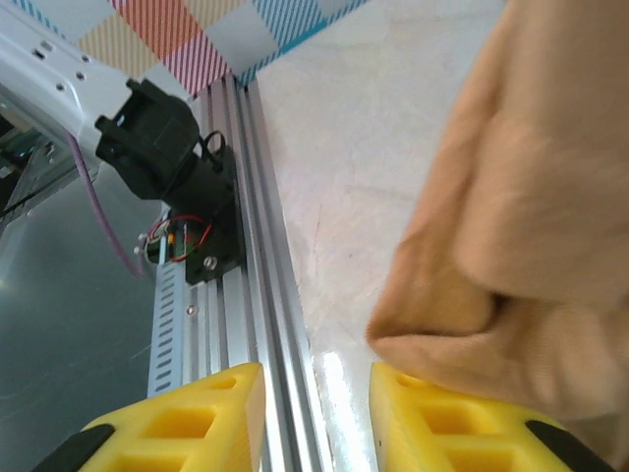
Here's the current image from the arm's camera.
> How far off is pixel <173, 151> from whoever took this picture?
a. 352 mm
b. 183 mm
a
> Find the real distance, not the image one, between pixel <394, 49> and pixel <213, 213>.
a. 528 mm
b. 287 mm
b
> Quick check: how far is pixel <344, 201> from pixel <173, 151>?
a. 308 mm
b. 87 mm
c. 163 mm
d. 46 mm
c
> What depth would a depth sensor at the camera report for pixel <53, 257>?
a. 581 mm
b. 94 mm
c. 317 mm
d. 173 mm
a
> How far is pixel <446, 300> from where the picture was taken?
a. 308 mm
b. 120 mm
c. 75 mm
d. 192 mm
c
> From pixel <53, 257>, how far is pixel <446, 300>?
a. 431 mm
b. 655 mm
b
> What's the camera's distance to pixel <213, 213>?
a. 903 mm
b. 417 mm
b
